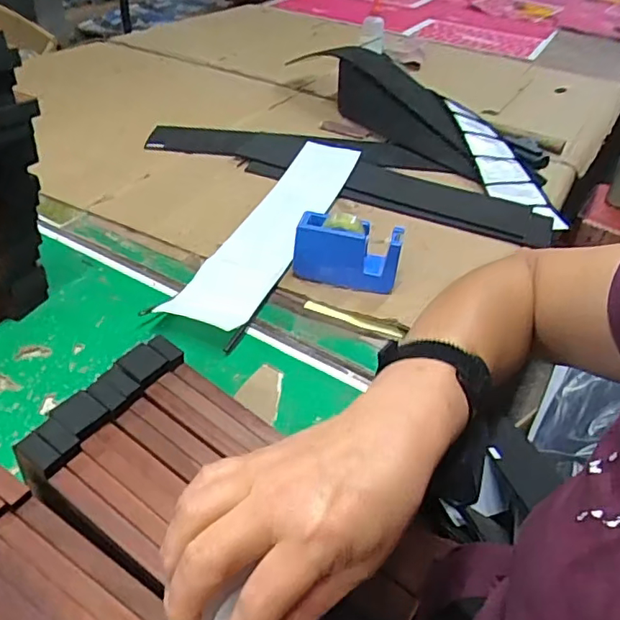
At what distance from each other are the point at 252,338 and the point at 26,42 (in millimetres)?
1184

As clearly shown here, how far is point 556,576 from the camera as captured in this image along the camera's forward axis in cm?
29.6

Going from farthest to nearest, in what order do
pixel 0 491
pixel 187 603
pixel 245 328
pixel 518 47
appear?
pixel 518 47 > pixel 245 328 > pixel 0 491 > pixel 187 603

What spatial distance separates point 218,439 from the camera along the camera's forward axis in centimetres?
45.2

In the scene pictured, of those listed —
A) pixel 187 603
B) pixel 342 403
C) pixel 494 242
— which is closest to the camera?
pixel 187 603

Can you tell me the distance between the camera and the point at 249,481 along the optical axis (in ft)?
0.860

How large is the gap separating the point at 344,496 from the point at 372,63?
1026 mm

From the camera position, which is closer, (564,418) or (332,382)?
(332,382)

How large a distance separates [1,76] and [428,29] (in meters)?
1.584

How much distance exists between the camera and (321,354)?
613 millimetres

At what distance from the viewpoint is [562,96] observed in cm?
132.4

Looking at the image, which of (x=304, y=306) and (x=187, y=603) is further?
(x=304, y=306)

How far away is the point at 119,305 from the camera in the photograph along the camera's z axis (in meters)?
0.657

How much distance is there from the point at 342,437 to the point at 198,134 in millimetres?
835

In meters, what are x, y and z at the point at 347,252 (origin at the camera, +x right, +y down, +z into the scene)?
(0.047, -0.073, 0.704)

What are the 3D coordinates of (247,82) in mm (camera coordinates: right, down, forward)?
(-148, -542, 1309)

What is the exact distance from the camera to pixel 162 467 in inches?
16.68

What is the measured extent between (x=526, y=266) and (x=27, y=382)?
1.575ft

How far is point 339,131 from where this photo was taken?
3.564ft

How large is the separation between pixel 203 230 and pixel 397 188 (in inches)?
12.97

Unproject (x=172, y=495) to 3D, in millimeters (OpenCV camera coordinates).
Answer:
(-102, 138, 407)

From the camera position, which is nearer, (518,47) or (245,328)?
(245,328)

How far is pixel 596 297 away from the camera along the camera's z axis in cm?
37.0
